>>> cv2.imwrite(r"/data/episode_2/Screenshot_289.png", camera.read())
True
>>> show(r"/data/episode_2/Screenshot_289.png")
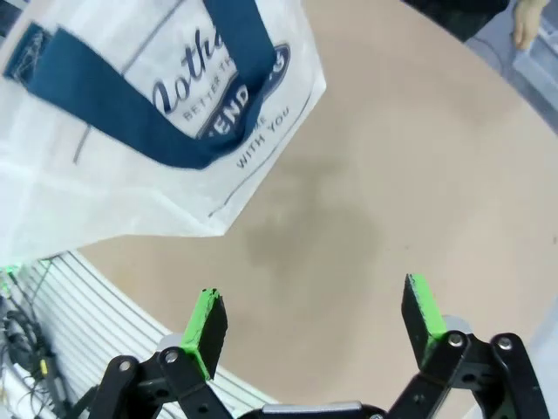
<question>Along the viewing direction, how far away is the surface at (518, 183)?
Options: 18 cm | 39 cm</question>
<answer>39 cm</answer>
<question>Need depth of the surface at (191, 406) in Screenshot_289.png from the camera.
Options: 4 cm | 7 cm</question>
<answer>7 cm</answer>
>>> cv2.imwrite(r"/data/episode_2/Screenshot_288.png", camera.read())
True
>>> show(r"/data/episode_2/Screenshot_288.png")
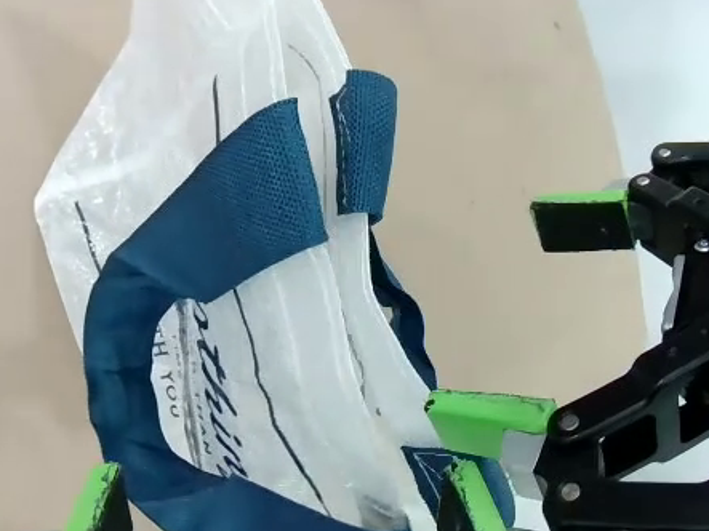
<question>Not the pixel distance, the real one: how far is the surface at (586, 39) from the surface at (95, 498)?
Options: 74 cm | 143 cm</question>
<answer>74 cm</answer>
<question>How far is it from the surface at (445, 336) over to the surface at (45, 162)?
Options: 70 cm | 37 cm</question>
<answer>37 cm</answer>
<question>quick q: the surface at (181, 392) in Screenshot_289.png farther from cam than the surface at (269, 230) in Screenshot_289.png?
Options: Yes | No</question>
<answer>No</answer>
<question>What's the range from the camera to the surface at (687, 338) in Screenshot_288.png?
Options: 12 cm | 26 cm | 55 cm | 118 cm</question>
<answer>12 cm</answer>
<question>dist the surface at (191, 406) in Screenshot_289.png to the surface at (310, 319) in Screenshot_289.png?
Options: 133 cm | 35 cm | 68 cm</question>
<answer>35 cm</answer>
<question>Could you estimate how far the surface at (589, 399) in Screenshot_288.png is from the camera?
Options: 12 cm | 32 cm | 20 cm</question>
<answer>12 cm</answer>
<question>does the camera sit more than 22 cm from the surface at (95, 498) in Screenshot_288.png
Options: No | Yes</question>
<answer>No</answer>
